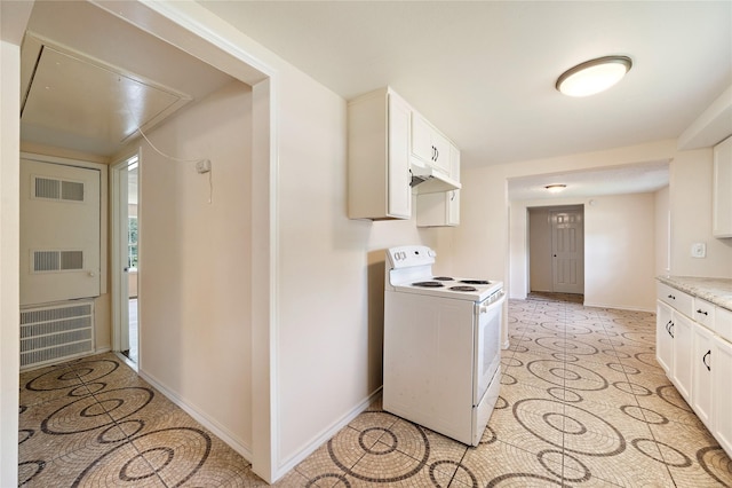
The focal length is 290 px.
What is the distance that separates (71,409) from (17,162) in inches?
80.2

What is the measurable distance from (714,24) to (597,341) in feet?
11.5

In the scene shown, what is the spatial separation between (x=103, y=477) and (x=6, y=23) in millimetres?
2119

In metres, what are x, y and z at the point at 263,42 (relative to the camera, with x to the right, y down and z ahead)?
(-0.50, -0.99, 1.45)

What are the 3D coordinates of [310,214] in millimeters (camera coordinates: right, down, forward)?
(-328, -173, 1744)

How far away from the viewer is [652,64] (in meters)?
1.55

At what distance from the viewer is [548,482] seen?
1531 millimetres

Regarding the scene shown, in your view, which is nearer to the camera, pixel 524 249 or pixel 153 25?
pixel 153 25

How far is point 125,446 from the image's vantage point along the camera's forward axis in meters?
1.82

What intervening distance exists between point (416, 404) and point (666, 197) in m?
5.35

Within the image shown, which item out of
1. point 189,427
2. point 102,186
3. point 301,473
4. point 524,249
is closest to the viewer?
point 301,473

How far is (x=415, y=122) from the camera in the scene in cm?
214

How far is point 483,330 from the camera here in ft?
6.00

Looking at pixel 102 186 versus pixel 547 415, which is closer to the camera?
pixel 547 415

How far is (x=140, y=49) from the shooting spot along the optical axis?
1.49m

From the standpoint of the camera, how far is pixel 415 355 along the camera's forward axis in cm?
204

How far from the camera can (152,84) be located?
5.89ft

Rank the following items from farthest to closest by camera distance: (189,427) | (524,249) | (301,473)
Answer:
(524,249)
(189,427)
(301,473)

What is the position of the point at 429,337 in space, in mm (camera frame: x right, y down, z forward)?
(426, 625, 1977)

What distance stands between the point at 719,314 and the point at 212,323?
3.08 m

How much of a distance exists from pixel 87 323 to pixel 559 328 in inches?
234

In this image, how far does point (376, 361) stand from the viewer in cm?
238

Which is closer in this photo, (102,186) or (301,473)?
(301,473)
